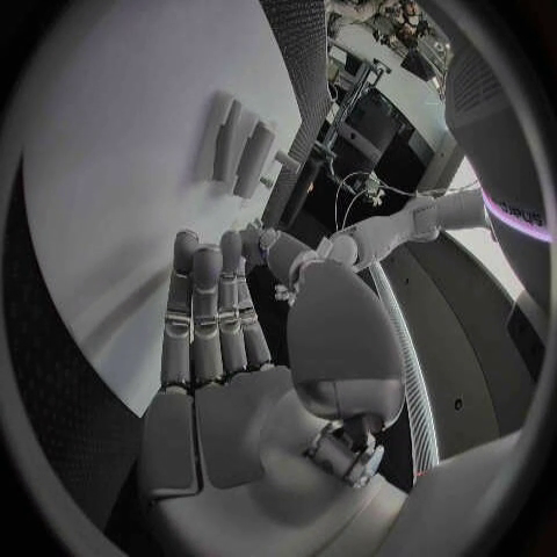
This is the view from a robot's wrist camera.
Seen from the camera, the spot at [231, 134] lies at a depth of 94 mm.
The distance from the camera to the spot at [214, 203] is 151 mm.
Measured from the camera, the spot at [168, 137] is 62 mm away.
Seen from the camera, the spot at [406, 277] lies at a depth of 2102 mm.
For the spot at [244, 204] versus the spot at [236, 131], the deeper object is the spot at [244, 204].
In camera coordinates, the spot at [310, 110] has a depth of 291 mm.
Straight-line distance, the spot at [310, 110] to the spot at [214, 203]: 334 mm.
